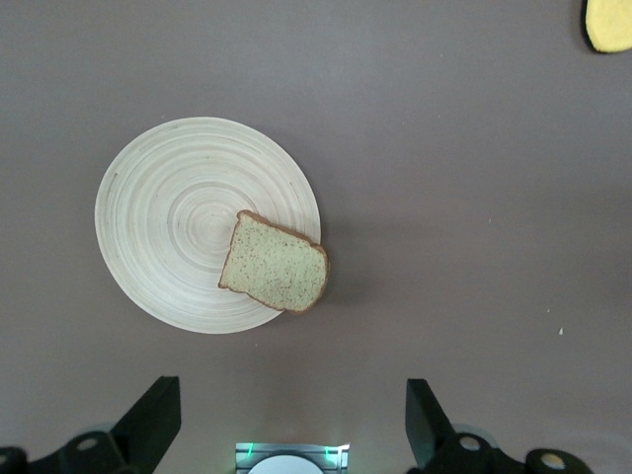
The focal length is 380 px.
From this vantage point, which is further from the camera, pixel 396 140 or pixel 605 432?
pixel 605 432

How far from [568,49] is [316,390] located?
60.3cm

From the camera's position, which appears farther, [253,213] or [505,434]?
[505,434]

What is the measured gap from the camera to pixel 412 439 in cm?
13.8

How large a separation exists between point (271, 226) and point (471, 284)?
1.028ft

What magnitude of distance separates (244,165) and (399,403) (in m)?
0.45

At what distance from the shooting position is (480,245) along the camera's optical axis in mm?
559

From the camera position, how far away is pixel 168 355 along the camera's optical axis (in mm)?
601

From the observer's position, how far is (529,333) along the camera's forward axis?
0.60m

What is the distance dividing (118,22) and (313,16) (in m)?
0.24

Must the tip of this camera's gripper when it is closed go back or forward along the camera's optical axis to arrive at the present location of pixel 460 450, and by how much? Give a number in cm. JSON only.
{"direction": "back", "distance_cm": 6.4}

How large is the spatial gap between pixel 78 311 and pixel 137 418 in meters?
0.56

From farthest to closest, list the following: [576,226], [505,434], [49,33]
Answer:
1. [505,434]
2. [576,226]
3. [49,33]

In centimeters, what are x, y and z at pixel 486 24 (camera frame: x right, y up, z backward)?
(21.1, 27.4, -47.9)

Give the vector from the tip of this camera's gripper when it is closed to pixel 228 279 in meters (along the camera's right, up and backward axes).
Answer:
(-0.116, 0.008, -0.369)

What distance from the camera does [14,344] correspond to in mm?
590

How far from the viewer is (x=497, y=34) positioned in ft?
1.58

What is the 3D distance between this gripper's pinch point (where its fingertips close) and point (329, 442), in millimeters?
563

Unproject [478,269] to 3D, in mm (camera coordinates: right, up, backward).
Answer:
(238, -42, -569)

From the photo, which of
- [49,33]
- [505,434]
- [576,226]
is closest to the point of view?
[49,33]

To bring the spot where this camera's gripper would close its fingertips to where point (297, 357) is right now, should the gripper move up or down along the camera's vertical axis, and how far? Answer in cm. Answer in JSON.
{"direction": "down", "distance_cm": 12.2}

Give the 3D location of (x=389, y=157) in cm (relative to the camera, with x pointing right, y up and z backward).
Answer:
(9.6, 11.4, -52.3)

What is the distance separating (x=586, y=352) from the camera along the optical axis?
2.005 ft

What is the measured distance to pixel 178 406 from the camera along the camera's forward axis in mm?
151

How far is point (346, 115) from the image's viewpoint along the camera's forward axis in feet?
1.67

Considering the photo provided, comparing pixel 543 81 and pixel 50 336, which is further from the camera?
pixel 50 336

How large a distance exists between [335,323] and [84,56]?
0.50 meters
